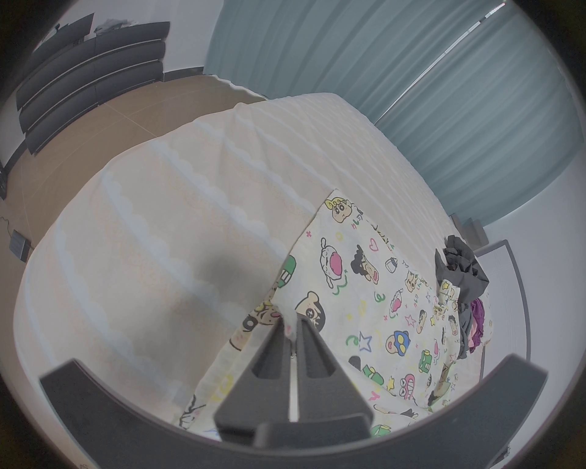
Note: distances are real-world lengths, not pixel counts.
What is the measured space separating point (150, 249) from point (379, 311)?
0.270 metres

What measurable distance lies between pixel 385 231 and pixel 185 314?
0.327 meters

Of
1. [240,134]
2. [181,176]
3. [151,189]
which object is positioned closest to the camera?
[151,189]

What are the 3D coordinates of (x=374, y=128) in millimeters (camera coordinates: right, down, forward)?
(467, -603, 738)

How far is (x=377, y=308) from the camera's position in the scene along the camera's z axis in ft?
0.616

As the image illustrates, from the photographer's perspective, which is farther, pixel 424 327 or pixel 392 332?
pixel 424 327

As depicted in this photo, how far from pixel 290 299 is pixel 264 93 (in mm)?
1730

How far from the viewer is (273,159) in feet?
0.724

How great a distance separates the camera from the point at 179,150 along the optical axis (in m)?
0.157

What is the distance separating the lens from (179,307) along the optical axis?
0.329 ft

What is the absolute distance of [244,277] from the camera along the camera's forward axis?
13.6cm

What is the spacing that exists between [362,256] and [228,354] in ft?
0.652

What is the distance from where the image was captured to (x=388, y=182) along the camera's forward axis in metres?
0.411

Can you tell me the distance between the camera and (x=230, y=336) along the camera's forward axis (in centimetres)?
10.9

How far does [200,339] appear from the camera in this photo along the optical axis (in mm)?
97

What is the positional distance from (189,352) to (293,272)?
11.5cm

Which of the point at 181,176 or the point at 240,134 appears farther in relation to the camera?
the point at 240,134

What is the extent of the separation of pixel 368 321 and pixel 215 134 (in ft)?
1.076

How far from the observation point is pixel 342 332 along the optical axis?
0.144 meters

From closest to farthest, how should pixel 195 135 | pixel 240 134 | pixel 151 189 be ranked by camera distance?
pixel 151 189, pixel 195 135, pixel 240 134

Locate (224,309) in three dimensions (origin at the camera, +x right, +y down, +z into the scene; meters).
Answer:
(-0.055, 0.061, 0.116)

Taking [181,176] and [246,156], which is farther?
[246,156]

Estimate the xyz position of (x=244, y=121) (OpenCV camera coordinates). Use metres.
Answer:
(-0.083, -0.197, 0.235)
